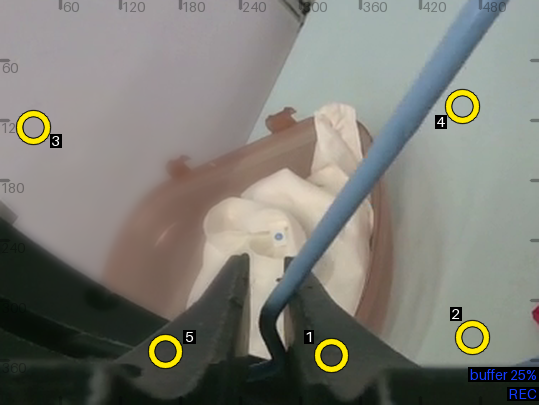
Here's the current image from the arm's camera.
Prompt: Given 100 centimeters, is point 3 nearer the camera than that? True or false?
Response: True

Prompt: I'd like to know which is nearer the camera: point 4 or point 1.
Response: Point 1

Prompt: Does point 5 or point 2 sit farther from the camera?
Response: Point 2

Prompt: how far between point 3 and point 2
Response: 58.4 centimeters

